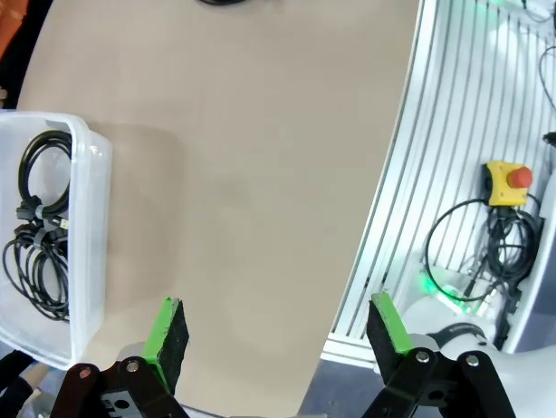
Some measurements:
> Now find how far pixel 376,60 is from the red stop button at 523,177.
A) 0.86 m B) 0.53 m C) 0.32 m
C)
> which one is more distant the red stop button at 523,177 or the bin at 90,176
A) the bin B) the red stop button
B)
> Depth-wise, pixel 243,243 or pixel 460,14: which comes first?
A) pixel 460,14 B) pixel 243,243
B)
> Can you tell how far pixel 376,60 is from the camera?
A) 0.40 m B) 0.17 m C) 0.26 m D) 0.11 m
A)
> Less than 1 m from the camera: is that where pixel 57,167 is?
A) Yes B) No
A)
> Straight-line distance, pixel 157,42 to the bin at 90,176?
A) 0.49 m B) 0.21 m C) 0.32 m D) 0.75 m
B)
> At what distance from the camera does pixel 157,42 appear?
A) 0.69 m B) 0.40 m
B)
